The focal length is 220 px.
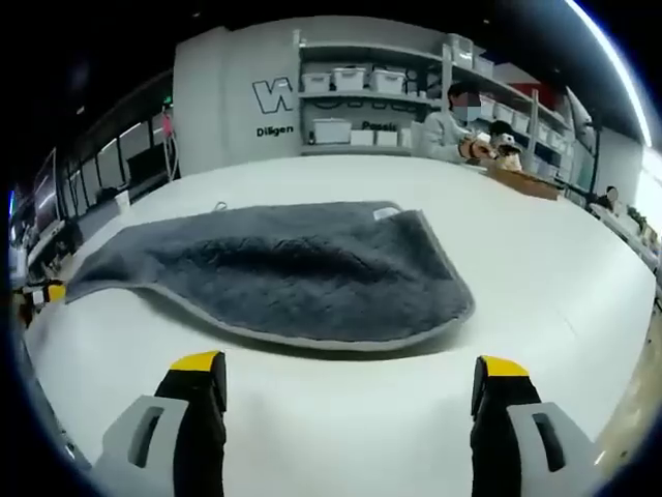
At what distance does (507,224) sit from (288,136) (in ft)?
8.612

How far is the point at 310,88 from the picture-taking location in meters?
1.682

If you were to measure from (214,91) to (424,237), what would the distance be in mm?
2947

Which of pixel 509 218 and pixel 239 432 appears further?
pixel 509 218

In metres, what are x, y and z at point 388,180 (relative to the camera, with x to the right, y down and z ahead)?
(0.124, -0.212, 0.562)

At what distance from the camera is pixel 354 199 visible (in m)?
0.426

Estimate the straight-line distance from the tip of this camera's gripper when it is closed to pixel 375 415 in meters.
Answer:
0.046

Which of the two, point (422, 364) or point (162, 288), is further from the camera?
point (162, 288)

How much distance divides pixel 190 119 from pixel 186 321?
2945 millimetres

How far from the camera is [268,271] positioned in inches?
8.40

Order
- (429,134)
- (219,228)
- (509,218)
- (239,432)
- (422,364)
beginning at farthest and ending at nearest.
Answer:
(429,134) → (509,218) → (219,228) → (422,364) → (239,432)

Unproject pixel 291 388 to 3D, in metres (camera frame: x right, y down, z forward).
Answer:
(-0.034, 0.087, 0.125)

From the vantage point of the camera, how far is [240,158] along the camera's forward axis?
236.0cm

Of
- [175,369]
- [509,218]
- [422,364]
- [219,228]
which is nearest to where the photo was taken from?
[175,369]

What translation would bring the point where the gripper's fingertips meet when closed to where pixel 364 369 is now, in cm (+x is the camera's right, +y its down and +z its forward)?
(0.4, 2.1, 1.1)

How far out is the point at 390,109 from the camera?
7.268 feet

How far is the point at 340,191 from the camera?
47.3cm

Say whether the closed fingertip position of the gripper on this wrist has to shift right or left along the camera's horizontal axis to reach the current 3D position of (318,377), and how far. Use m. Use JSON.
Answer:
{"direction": "left", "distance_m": 0.028}

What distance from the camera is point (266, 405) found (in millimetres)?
113

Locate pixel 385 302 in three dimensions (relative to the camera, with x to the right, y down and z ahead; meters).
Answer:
(0.037, 0.038, 0.185)

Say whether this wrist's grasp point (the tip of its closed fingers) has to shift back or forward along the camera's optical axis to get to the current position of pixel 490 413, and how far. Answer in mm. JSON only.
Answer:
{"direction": "back", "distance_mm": 72}

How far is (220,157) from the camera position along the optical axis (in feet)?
7.269

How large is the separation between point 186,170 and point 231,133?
2.467 ft

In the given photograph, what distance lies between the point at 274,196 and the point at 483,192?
58.1cm

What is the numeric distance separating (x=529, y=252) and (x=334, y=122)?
223.6 cm

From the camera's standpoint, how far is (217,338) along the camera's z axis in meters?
0.155
